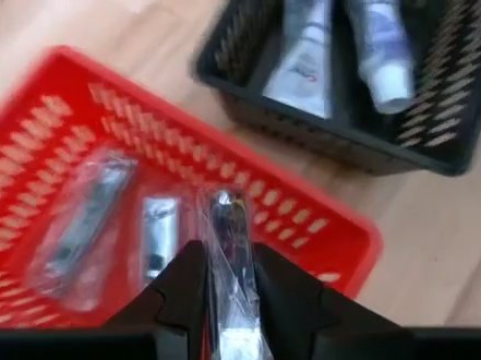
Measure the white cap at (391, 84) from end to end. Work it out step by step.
Physical size ≈ 2.4 cm
Endpoints: (385, 64), (400, 111)
Apparent size = √((400 - 385)² + (111 - 64)²) = 49 px
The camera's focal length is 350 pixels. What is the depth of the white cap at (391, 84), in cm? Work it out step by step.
Depth = focal length · physical size / apparent size = 350 · 2.4 / 49 = 17.1 cm
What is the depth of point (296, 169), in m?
0.186
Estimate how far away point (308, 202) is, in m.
0.131
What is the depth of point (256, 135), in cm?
19.2
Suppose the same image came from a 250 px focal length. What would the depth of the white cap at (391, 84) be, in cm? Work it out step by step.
Depth = focal length · physical size / apparent size = 250 · 2.4 / 49 = 12.2 cm
